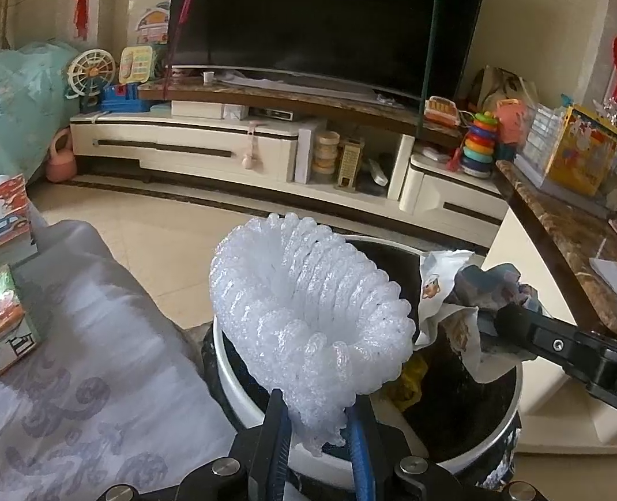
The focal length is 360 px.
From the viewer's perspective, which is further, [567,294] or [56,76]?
[56,76]

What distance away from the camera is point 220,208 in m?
1.314

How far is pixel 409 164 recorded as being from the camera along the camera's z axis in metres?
1.184

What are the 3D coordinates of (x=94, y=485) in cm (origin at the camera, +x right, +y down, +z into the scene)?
(-10.3, 10.4, 11.7)

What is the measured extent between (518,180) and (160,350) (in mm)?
949

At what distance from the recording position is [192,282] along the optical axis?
96.4 cm

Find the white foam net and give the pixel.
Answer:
[308, 317]

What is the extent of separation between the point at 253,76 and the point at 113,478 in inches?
55.32

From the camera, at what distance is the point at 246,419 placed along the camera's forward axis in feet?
0.516

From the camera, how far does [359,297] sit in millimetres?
119

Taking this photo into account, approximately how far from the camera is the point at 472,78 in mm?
1246

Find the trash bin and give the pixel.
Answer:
(256, 404)

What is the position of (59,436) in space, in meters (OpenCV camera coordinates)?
(-0.130, 0.088, 0.132)

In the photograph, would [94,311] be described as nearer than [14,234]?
Yes

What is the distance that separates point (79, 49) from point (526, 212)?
1999 mm

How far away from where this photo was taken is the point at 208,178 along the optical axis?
1.350 m

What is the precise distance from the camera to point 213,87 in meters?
1.213

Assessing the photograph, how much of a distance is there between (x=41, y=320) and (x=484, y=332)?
0.891 ft

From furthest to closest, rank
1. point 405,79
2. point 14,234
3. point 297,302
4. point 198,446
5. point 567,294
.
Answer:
point 405,79
point 567,294
point 14,234
point 198,446
point 297,302
